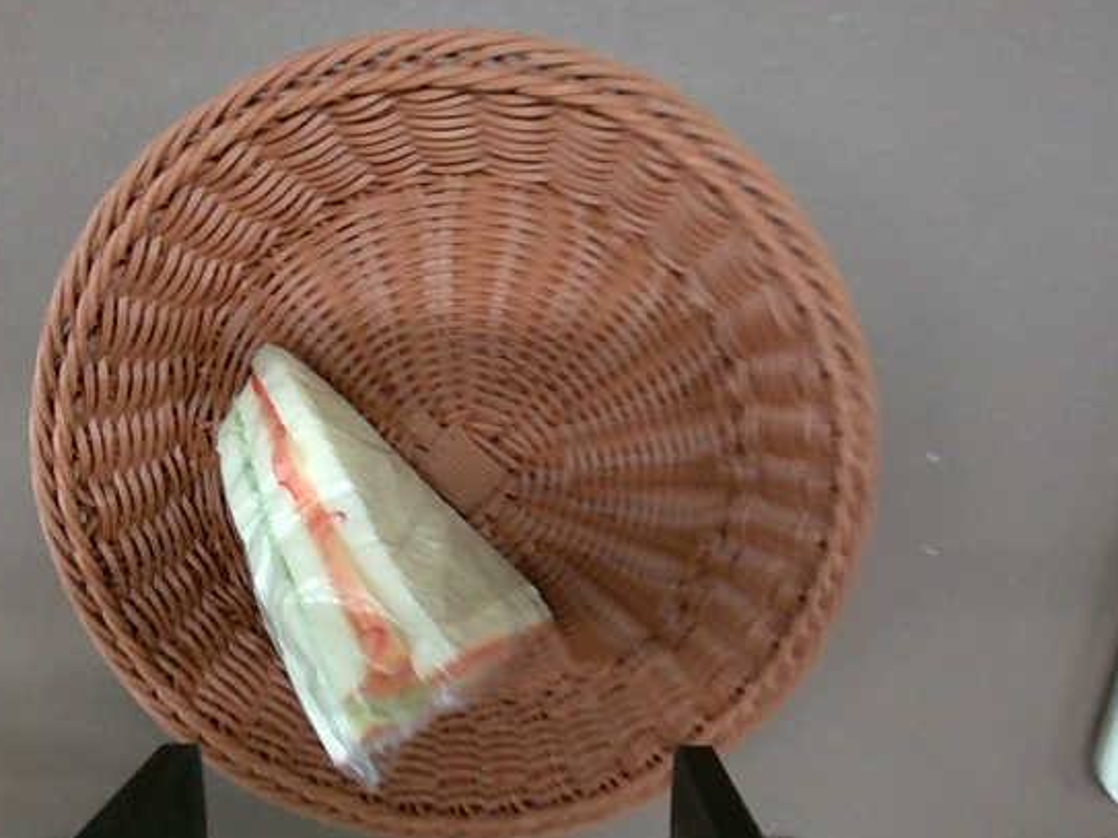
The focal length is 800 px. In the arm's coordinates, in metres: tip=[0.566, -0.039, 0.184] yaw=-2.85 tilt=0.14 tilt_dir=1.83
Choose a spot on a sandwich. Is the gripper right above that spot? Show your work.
Sandwich: at (379, 563)
Going straight down, the gripper lands at: (464, 579)
Offset right in the image ~ -0.025 m
Offset up in the image ~ 0.011 m
Image right, in the arm's axes = (cos(yaw), sin(yaw)) = (cos(-2.85), sin(-2.85)) = (-0.958, -0.287)
Image up, in the arm's axes = (-sin(yaw), cos(yaw)) = (0.287, -0.958)
Move = offset right * image right + offset up * image up = -0.025 * (-0.958, -0.287) + 0.011 * (0.287, -0.958) = (0.027, -0.003) m
New position = tip + move = (0.566, -0.039) + (0.027, -0.003) = (0.593, -0.042) m
Distance to move = sqrt(0.027**2 + (-0.003)**2) = 0.027 m
Lined up (within 0.02 m)? 0.027 >= 0.02, so no
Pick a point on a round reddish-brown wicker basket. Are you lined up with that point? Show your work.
Round reddish-brown wicker basket: at (705, 305)
Going straight down, the gripper lands at: (464, 579)
Offset right in the image ~ 0.087 m
Offset up in the image ~ 0.078 m
Image right, in the arm's axes = (cos(yaw), sin(yaw)) = (cos(-2.85), sin(-2.85)) = (-0.958, -0.287)
Image up, in the arm's axes = (-sin(yaw), cos(yaw)) = (0.287, -0.958)
Move = offset right * image right + offset up * image up = 0.087 * (-0.958, -0.287) + 0.078 * (0.287, -0.958) = (-0.061, -0.100) m
New position = tip + move = (0.566, -0.039) + (-0.061, -0.100) = (0.505, -0.139) m
Distance to move = sqrt((-0.061)**2 + (-0.100)**2) = 0.117 m
Lined up (within 0.02 m)? 0.117 >= 0.02, so no
